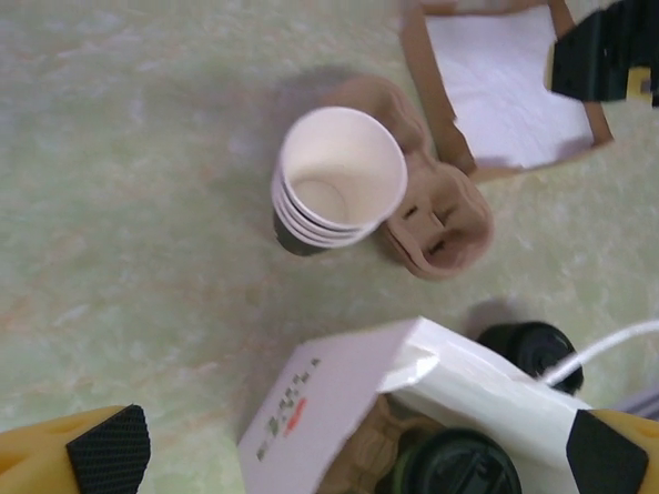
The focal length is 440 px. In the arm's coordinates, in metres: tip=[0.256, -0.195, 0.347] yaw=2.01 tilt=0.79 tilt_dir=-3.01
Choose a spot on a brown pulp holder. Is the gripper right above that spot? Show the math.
Brown pulp holder: at (360, 471)
Going straight down, the gripper lands at: (251, 375)
Gap right in the image: about 0.095 m
Gap up in the image: about -0.080 m
Image right, in the arm's axes = (cos(yaw), sin(yaw)) = (cos(2.01), sin(2.01)) = (-0.425, 0.905)
Image up, in the arm's axes = (-sin(yaw), cos(yaw)) = (-0.905, -0.425)
Move = gap right * image right + gap up * image up = 0.095 * (-0.425, 0.905) + (-0.080) * (-0.905, -0.425) = (0.032, 0.120) m
Goal = tip + move = (0.256, -0.195) + (0.032, 0.120) = (0.288, -0.075) m
Length of the move = sqrt(0.032^2 + 0.120^2) = 0.124 m
Lined up (within 0.02 m)? 0.124 >= 0.02, so no
